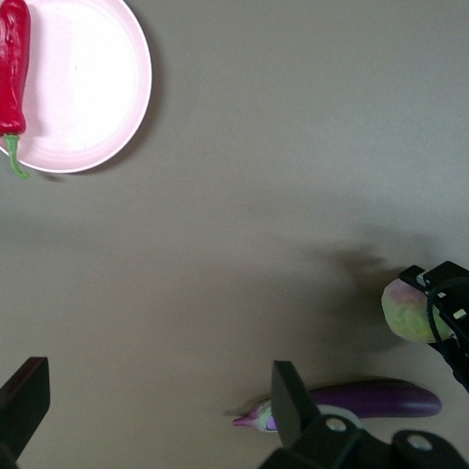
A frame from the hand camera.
### The curled green stem near (11,139) within 220 millimeters of the fingers' ends? (Y/N)
N

### Hey, is the red chili pepper near (7,63) within 160 millimeters of your fingertips right now? (Y/N)
N

### Q: lateral offset of the plate near (87,93) from the end effector's fingertips.
left by 95 millimeters

### How far forward until the jaws are level with the plate near (87,93)?
260 millimeters

